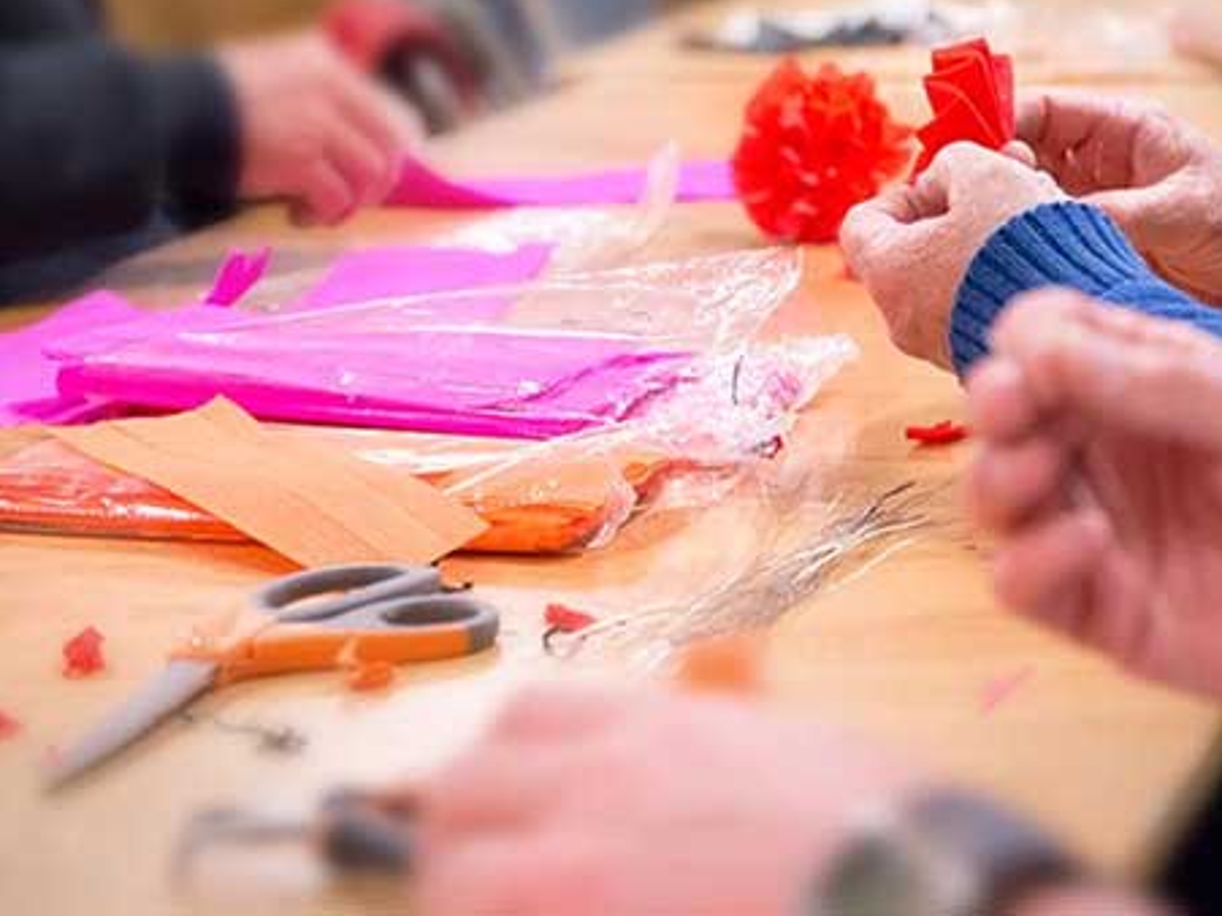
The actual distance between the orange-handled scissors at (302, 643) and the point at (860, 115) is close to sixty-one centimetres.
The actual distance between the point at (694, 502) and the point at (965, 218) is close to seventeen centimetres.
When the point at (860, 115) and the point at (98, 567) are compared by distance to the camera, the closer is the point at (98, 567).
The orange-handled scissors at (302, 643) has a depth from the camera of one hundred twenty-three centimetres.
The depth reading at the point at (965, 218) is one hundred forty centimetres.
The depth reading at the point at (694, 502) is one hundred thirty-nine centimetres.
